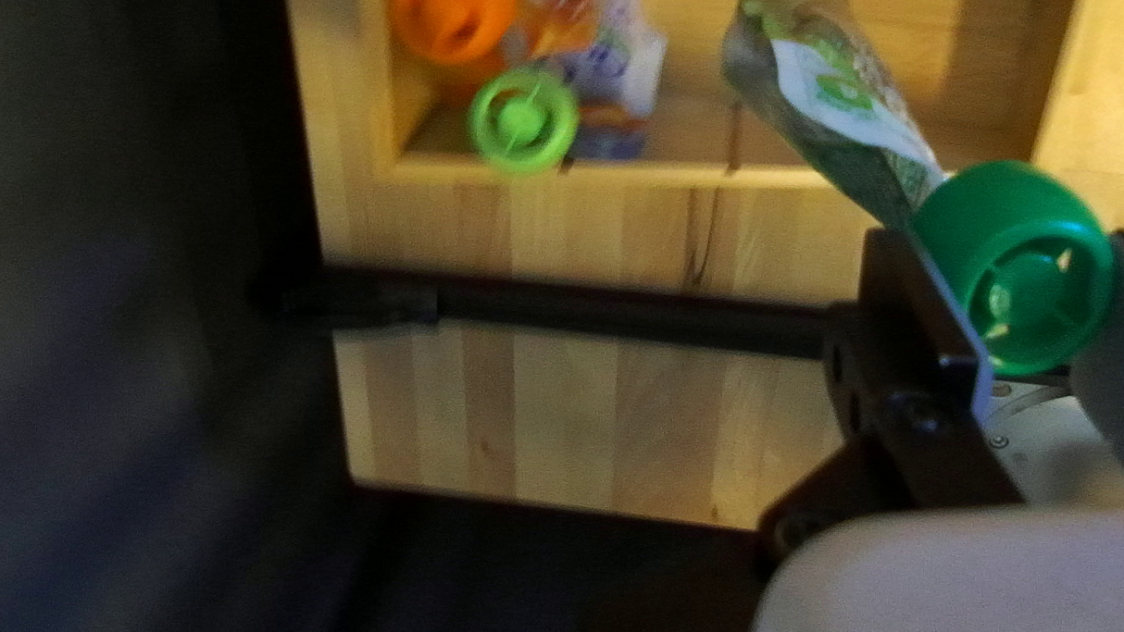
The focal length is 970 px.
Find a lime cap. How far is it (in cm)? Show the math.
Pixel: (525, 120)
Opposite edges: (466, 127), (578, 112)
Size in pixels = √((578 − 466)² + (127 − 112)²) = 113 px
True size ≈ 3.3 cm
Distance = focal length × true size ÷ size in pixels = 970 × 3.3 ÷ 113 = 28.3 cm
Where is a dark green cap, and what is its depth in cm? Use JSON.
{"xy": [1018, 263], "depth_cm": 15.0}
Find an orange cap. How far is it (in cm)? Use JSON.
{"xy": [456, 1], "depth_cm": 26.4}
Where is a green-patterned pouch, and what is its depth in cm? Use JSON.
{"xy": [840, 87], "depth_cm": 19.2}
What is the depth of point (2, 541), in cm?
49.2
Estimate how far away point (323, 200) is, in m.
0.494
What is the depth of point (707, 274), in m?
0.482
